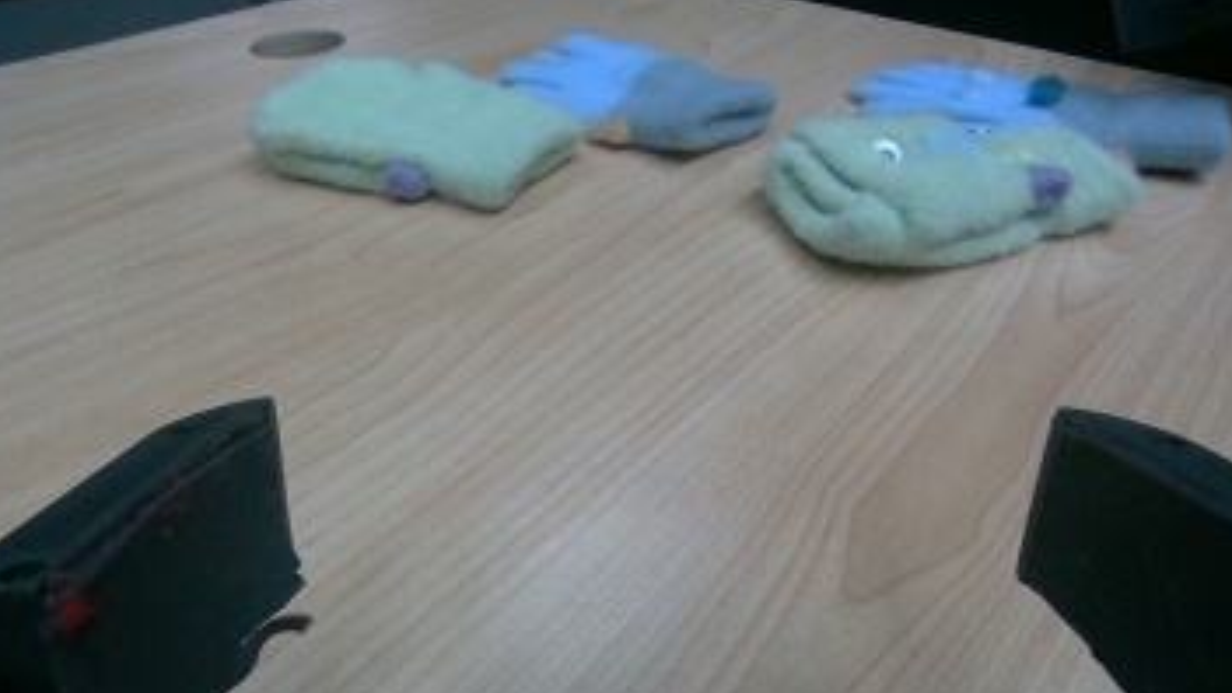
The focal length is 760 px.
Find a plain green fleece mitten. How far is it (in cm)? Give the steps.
Position in the image: (400, 131)
Edges: (256, 109), (571, 150)
Apparent span = √((571 − 256)² + (150 − 109)²) = 318 px
Real span ≈ 11.6 cm
Distance = focal length × real span / apparent span = 760 × 11.6 / 318 = 27.7 cm
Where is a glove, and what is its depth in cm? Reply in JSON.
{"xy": [649, 99], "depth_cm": 30.3}
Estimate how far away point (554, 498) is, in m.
0.165
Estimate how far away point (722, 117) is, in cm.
29.0
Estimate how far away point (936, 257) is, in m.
0.230
